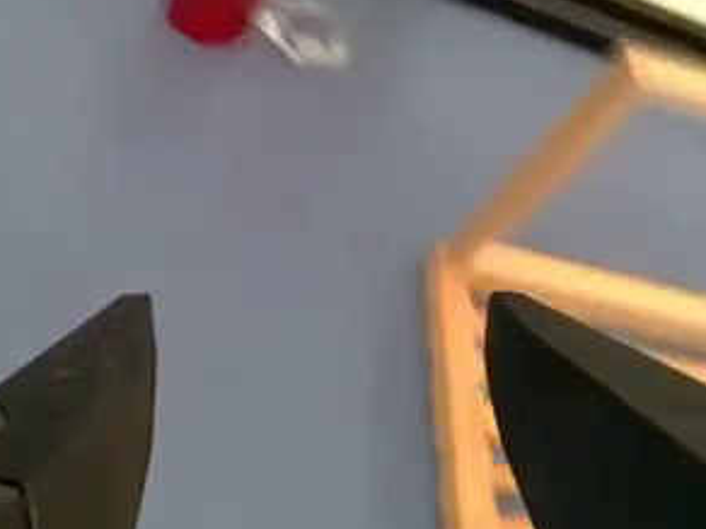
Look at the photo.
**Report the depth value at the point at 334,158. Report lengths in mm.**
~462 millimetres.

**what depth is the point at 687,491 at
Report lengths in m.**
~0.070 metres.

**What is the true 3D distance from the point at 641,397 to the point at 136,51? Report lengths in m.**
~0.418 metres.

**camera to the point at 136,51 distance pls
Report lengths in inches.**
~17.5 inches.

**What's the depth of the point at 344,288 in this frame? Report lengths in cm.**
~41.5 centimetres.

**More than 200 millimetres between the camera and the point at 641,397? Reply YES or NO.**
NO.

